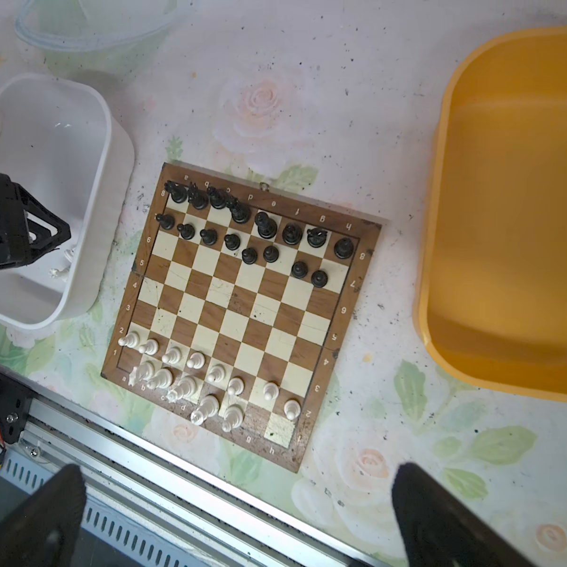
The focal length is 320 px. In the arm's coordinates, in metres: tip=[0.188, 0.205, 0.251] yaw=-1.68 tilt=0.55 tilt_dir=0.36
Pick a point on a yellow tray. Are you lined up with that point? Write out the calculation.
Yellow tray: at (558, 298)
Spot straight below the gripper: (297, 359)
Gap right in the picture ≈ 0.222 m
Gap up in the picture ≈ 0.057 m
Picture right, in the arm's axes = (cos(yaw), sin(yaw)) = (cos(-1.68), sin(-1.68)) = (-0.109, -0.994)
Picture up, in the arm's axes = (-sin(yaw), cos(yaw)) = (0.994, -0.109)
Move = gap right × picture right + gap up × picture up = 0.222 × (-0.109, -0.994) + 0.057 × (0.994, -0.109) = (0.032, -0.227) m
Target = tip + move = (0.188, 0.205) + (0.032, -0.227) = (0.220, -0.022) m
Length of the move = √(0.032² + (-0.227)²) = 0.229 m
Lined up (within 0.02 m)? 0.229 ≥ 0.02, so no
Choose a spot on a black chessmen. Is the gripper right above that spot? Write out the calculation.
Black chessmen: at (167, 221)
Spot straight below the gripper: (297, 359)
Gap right in the picture ≈ -0.135 m
Gap up in the picture ≈ 0.134 m
Picture right, in the arm's axes = (cos(yaw), sin(yaw)) = (cos(-1.68), sin(-1.68)) = (-0.109, -0.994)
Picture up, in the arm's axes = (-sin(yaw), cos(yaw)) = (0.994, -0.109)
Move = gap right × picture right + gap up × picture up = -0.135 × (-0.109, -0.994) + 0.134 × (0.994, -0.109) = (0.148, 0.120) m
Target = tip + move = (0.188, 0.205) + (0.148, 0.120) = (0.336, 0.325) m
Length of the move = √(0.148² + 0.120²) = 0.191 m
Lined up (within 0.02 m)? 0.191 ≥ 0.02, so no
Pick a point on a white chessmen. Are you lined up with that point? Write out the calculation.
White chessmen: at (205, 410)
Spot straight below the gripper: (297, 359)
Gap right in the picture ≈ -0.086 m
Gap up in the picture ≈ -0.047 m
Picture right, in the arm's axes = (cos(yaw), sin(yaw)) = (cos(-1.68), sin(-1.68)) = (-0.109, -0.994)
Picture up, in the arm's axes = (-sin(yaw), cos(yaw)) = (0.994, -0.109)
Move = gap right × picture right + gap up × picture up = -0.086 × (-0.109, -0.994) + (-0.047) × (0.994, -0.109) = (-0.037, 0.091) m
Target = tip + move = (0.188, 0.205) + (-0.037, 0.091) = (0.151, 0.296) m
Length of the move = √((-0.037)² + 0.091²) = 0.098 m
Lined up (within 0.02 m)? 0.098 ≥ 0.02, so no
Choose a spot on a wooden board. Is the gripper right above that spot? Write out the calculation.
Wooden board: at (215, 305)
Spot straight below the gripper: (297, 359)
Gap right in the picture ≈ -0.085 m
Gap up in the picture ≈ 0.049 m
Picture right, in the arm's axes = (cos(yaw), sin(yaw)) = (cos(-1.68), sin(-1.68)) = (-0.109, -0.994)
Picture up, in the arm's axes = (-sin(yaw), cos(yaw)) = (0.994, -0.109)
Move = gap right × picture right + gap up × picture up = -0.085 × (-0.109, -0.994) + 0.049 × (0.994, -0.109) = (0.058, 0.079) m
Target = tip + move = (0.188, 0.205) + (0.058, 0.079) = (0.246, 0.284) m
Length of the move = √(0.058² + 0.079²) = 0.098 m
Lined up (within 0.02 m)? 0.098 ≥ 0.02, so no
